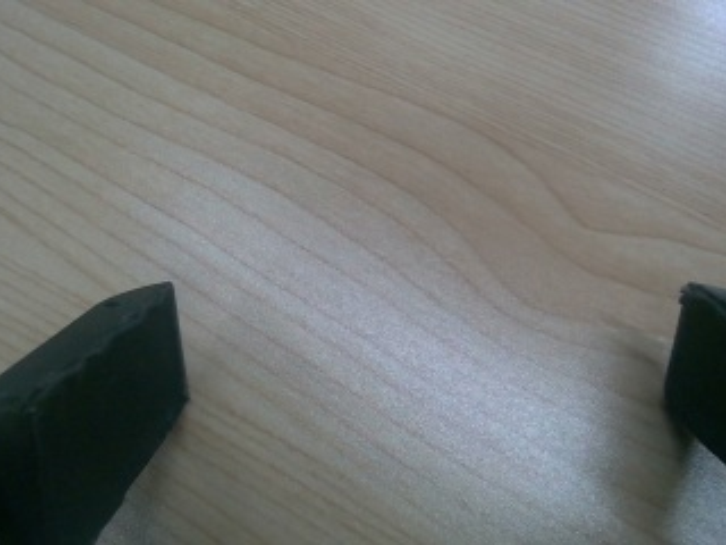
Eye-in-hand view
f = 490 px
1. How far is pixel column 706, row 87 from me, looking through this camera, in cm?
12.9
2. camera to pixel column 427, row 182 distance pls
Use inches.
4.7
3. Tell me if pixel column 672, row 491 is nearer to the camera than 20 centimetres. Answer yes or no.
yes
